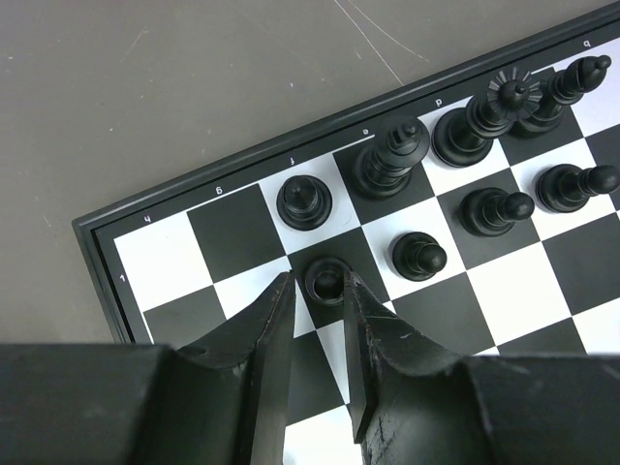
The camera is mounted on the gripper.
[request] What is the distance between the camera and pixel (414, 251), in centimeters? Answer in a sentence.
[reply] The distance from the camera to pixel (414, 251) is 15.2 centimeters.
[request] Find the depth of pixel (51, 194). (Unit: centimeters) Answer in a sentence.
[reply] The distance from the camera to pixel (51, 194) is 19.5 centimeters.
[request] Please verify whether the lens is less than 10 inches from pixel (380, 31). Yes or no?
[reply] yes
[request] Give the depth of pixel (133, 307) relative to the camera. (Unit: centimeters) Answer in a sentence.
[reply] From where the picture was taken, pixel (133, 307) is about 17.1 centimeters away.
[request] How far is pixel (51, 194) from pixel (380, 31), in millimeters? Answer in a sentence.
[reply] distance from pixel (51, 194) to pixel (380, 31) is roughly 189 millimeters
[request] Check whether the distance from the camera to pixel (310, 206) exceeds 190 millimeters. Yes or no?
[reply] no
